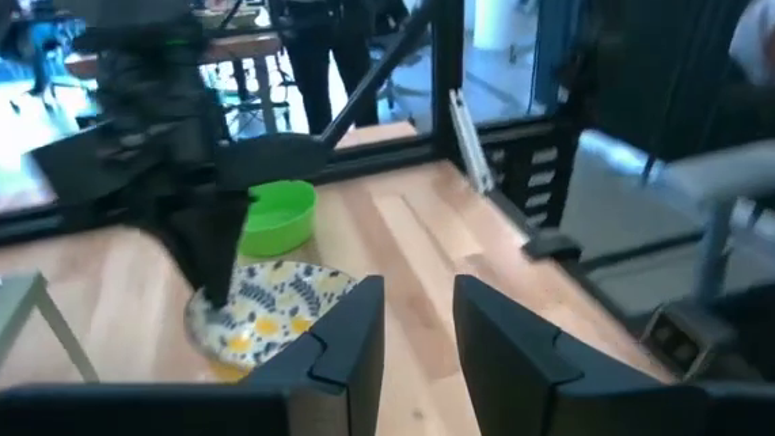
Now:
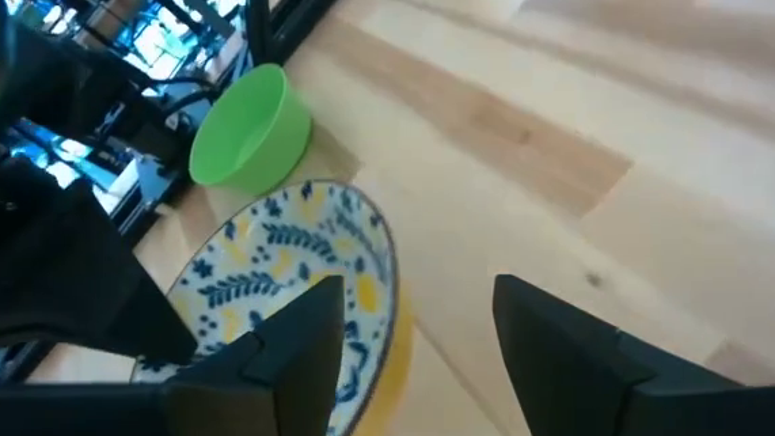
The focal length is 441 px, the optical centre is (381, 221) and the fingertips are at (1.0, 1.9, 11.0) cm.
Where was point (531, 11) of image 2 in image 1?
[469, 263]
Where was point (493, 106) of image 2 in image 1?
[423, 299]
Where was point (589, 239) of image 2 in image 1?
[430, 393]
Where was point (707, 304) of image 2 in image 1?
out of view
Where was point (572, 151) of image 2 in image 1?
[447, 347]
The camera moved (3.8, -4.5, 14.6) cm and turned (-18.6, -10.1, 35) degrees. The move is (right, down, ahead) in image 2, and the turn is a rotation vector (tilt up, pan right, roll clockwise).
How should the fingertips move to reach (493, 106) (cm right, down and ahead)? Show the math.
In image 1: (423, 299)
Lens distortion: small
Corrected for the turn = (423, 299) rotated by (18.6, 10.1, -35) degrees = (495, 99)
Shift in y = 99 - 106 = -7 px, too small to triangulate
Estimated depth: about 27.6 cm
Right of the camera = (x - centre x) * depth / focal length = (493 - 381) * 27.6 / 441 = 7.0 cm
Down from the camera = (y - centre y) * depth / focal length = (106 - 221) * 27.6 / 441 = -7.2 cm
Offset = (right, down, depth) - fingertips = (7.0, -7.2, 27.6) - (1.0, 1.9, 11.0) = (6.0, -9.1, 16.6) cm
Between the fingers? no
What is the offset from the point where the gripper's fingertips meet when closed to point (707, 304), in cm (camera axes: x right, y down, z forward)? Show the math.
In image 1: out of view, so can't triangulate
Estimated depth: about 16.8 cm
Right of the camera: about 12.6 cm
Down from the camera: about 3.2 cm
Offset = (right, down, depth) - fingertips = (12.6, 3.2, 16.8) - (1.0, 1.9, 11.0) = (11.6, 1.3, 5.8) cm
Between the fingers? no
